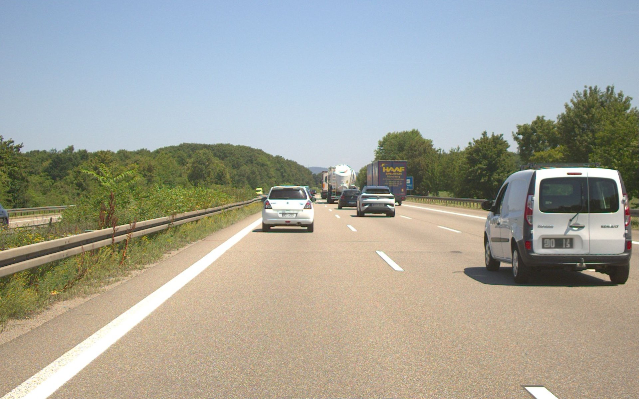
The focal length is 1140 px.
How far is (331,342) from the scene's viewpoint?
11.2 m

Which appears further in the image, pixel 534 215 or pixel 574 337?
pixel 534 215

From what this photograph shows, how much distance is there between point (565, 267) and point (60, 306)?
6.92 m

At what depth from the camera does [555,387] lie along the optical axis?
865cm

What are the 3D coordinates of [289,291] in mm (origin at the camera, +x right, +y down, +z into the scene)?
(-396, 1378, 16423)

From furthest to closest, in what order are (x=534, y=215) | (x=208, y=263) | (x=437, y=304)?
(x=208, y=263), (x=534, y=215), (x=437, y=304)

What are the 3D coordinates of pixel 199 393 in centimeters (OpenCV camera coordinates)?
(-86, 144, 834)

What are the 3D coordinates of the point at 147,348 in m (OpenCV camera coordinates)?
(-1.60, 1.42, 10.69)

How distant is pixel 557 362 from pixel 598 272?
21.0 ft

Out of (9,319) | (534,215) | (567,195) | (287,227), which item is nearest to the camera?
(9,319)

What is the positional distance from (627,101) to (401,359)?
65559 millimetres

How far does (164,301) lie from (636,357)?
671 centimetres

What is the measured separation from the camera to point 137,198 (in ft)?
86.4

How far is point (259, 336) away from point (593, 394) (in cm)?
416

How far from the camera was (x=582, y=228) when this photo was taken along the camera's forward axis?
52.7 feet

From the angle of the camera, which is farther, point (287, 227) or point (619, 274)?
point (287, 227)

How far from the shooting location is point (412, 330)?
12.3 metres

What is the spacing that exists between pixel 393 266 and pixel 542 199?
5780mm

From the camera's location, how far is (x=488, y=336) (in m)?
11.6

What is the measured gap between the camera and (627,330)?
12372mm

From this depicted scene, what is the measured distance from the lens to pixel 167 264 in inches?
874

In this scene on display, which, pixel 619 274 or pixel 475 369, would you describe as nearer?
pixel 475 369

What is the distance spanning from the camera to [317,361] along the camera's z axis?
32.7ft
